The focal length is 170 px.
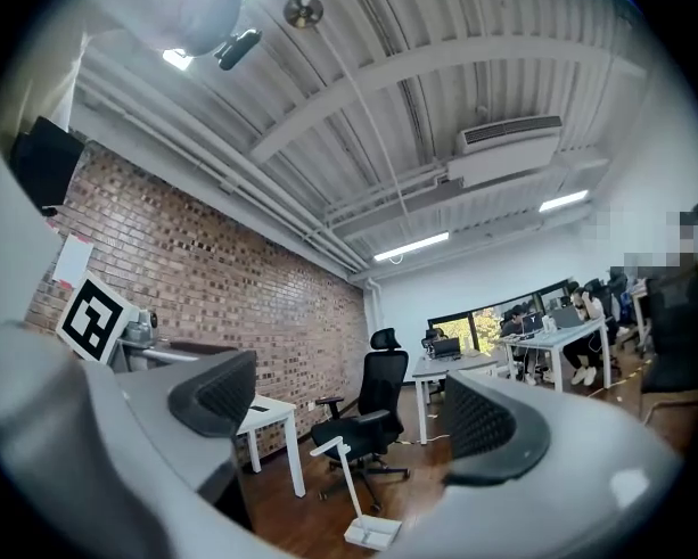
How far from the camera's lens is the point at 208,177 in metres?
1.24

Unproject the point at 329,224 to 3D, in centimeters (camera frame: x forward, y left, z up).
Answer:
(227.0, 26.3, 74.7)

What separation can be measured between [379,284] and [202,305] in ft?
11.51

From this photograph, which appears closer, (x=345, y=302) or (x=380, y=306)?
(x=345, y=302)

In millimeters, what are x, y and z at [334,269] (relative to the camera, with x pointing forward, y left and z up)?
(3155, 273, 190)

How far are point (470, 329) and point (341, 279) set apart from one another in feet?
9.38

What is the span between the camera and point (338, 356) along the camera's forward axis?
2559 mm

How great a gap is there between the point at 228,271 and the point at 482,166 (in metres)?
2.74

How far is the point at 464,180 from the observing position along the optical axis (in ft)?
5.14

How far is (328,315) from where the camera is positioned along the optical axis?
8.555 ft

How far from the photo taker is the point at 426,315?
3.44m

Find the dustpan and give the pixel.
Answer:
(371, 532)

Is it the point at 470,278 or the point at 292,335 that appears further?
the point at 470,278

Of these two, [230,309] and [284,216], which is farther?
[284,216]

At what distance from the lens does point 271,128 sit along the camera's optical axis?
1.14 metres

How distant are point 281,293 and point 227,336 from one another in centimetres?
78.7

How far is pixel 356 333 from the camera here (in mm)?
3352

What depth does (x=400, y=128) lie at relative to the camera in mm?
1300
